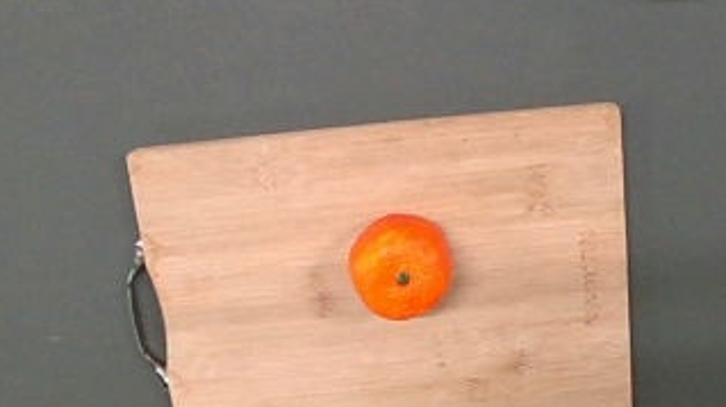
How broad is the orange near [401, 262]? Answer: 6.5 centimetres
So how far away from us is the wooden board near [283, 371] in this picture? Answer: 63.4 centimetres
